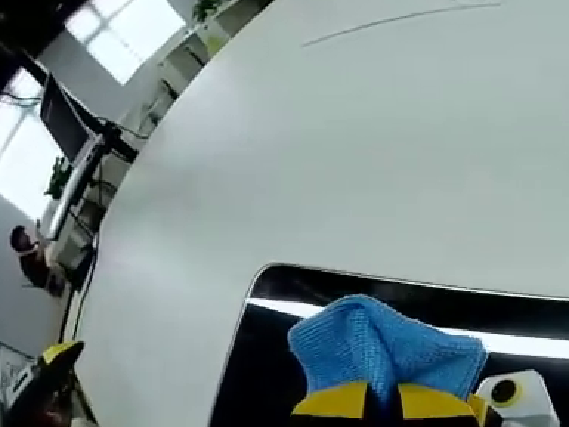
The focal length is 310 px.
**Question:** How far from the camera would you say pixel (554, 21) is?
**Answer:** Estimated at 7.3 in.

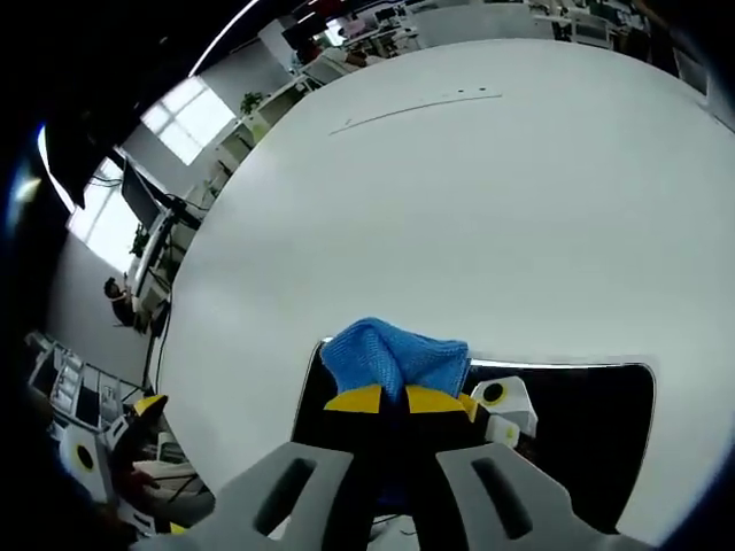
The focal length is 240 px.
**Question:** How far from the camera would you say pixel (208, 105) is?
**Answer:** Estimated at 112.2 in.

